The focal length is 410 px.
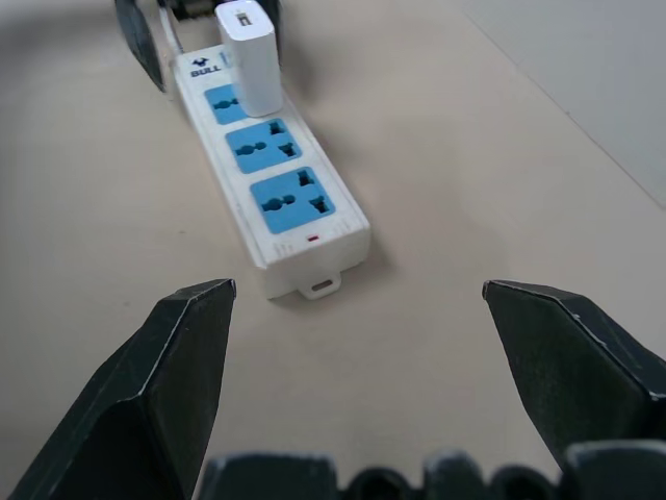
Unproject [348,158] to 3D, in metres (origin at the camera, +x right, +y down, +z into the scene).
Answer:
(0.013, -0.059, 0.264)

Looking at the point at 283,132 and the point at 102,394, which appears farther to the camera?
the point at 283,132

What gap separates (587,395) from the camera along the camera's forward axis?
67 mm

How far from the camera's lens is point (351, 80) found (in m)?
0.307

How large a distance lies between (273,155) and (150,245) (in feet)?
0.275

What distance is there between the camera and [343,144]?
0.889 feet

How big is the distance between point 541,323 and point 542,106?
278mm

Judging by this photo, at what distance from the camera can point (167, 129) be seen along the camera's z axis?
27.4cm

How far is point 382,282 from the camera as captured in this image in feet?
0.711

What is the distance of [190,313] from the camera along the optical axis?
7.4 centimetres

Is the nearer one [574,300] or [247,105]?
[574,300]

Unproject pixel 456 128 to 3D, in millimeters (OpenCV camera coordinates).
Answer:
(90, -85, 284)

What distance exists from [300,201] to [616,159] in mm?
224

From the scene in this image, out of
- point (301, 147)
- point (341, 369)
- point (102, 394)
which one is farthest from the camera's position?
point (301, 147)

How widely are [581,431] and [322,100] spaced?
268 mm

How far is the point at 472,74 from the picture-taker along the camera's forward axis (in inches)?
12.55

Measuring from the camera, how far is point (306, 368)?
190mm

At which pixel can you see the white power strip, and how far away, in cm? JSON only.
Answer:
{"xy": [273, 177], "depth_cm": 21.3}
